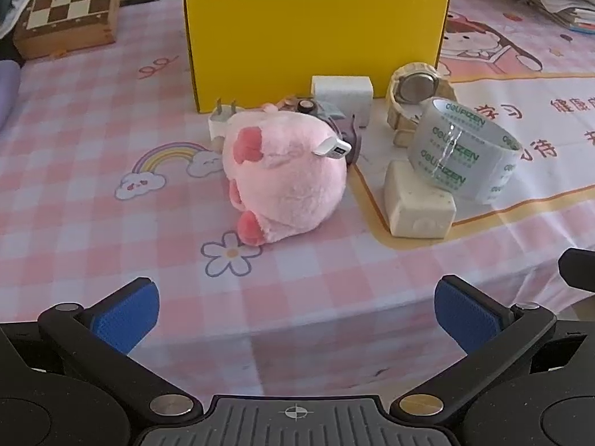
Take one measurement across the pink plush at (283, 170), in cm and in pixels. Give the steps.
Physical size: about 7.4 cm
Edges: (230, 181), (342, 159)
Size in pixels = sqrt((342 - 230)^2 + (181 - 159)^2) = 114 px
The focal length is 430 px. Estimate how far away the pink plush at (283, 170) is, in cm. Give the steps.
Distance from the camera = focal length * physical size / size in pixels = 430 * 7.4 / 114 = 27.9 cm
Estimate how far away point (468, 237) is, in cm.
29.1
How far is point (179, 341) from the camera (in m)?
0.230
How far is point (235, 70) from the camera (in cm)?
37.3
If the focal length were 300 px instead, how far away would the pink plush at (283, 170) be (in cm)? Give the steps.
Distance from the camera = focal length * physical size / size in pixels = 300 * 7.4 / 114 = 19.5 cm
